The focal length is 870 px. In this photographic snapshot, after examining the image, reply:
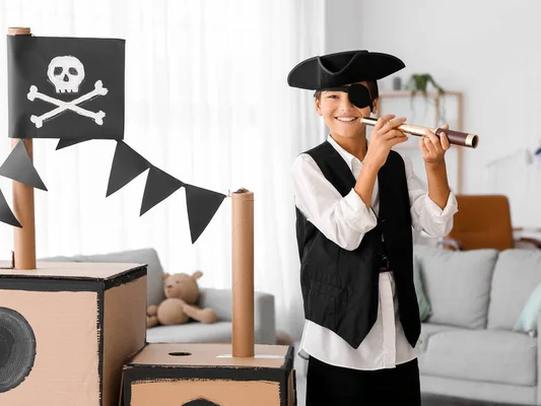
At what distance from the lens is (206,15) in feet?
18.3

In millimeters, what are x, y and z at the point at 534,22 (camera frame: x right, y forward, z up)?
(2018, 6680, 1377)

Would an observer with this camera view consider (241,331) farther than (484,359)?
No

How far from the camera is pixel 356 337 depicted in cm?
169

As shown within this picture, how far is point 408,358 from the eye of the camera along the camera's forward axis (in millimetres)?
1754

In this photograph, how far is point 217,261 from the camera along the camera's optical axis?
18.5ft

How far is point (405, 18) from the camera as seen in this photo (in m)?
7.21

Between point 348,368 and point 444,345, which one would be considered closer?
point 348,368

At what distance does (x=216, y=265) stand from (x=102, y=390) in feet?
13.8

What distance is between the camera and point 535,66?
6.72m

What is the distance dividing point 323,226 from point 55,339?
0.54 metres

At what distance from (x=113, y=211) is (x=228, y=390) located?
3.70m

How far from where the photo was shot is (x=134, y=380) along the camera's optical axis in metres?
1.46

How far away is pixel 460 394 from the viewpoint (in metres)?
4.30

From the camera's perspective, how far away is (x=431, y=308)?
4.82 meters

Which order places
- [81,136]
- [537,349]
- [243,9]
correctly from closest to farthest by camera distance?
[81,136], [537,349], [243,9]

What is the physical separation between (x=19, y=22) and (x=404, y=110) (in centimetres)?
347

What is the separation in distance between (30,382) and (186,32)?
4.25 m

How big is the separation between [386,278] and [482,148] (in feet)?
17.8

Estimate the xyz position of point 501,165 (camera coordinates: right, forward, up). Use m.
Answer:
(1.83, 6.90, 0.29)

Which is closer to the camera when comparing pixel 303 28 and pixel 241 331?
pixel 241 331

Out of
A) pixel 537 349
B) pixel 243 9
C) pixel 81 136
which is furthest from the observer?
pixel 243 9

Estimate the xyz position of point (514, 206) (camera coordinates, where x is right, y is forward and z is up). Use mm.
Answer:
(1917, 6876, -28)
